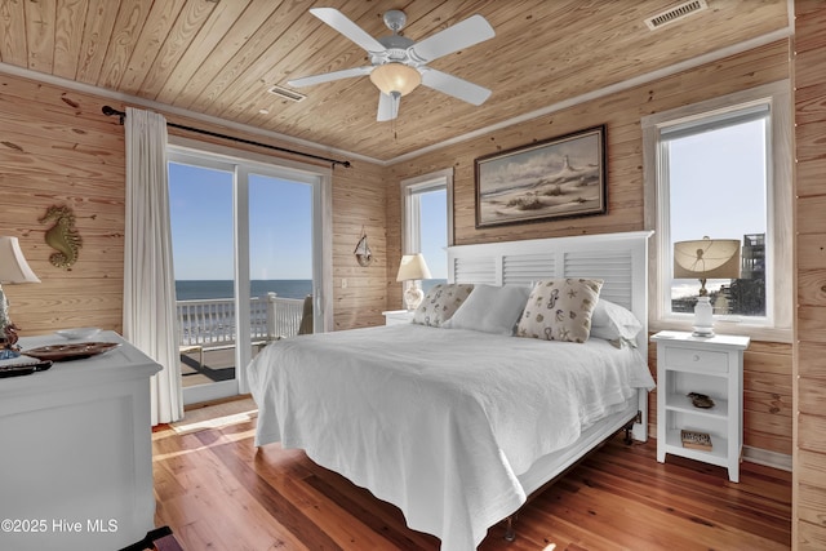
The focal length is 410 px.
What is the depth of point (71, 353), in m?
1.444
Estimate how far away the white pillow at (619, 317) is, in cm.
274.0
